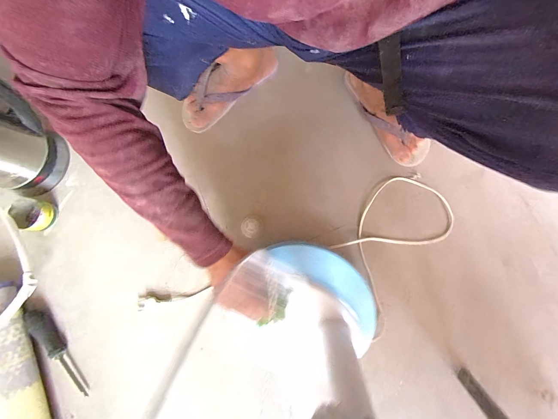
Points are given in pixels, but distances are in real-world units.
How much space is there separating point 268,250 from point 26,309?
45.3 cm

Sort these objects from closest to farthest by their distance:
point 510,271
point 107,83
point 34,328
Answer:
point 107,83
point 34,328
point 510,271

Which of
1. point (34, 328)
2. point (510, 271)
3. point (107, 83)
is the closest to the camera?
point (107, 83)

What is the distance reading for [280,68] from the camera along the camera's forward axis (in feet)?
1.882

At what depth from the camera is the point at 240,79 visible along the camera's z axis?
0.509 metres

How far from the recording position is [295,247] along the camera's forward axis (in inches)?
17.58

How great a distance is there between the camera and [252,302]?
33.8cm

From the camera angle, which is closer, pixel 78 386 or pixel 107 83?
pixel 107 83

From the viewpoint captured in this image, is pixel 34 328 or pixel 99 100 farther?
pixel 34 328

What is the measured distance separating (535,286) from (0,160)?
1.030m

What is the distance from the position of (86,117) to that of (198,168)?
0.996 feet

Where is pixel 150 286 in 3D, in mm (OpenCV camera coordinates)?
(-257, 155, 508)

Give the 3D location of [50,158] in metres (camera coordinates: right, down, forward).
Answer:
(-0.474, -0.105, 0.525)

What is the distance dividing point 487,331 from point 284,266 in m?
0.418

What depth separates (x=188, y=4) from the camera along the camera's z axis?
29.9 centimetres

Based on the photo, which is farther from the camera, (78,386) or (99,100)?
(78,386)

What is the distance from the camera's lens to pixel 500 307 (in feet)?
1.625

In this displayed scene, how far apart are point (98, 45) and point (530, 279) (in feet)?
2.486

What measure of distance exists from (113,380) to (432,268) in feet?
2.135

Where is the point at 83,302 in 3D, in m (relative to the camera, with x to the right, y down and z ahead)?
(-0.386, 0.184, 0.501)

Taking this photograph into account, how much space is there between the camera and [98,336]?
0.493 metres

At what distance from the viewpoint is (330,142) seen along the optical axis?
0.572m

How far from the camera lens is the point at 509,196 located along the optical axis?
20.05 inches
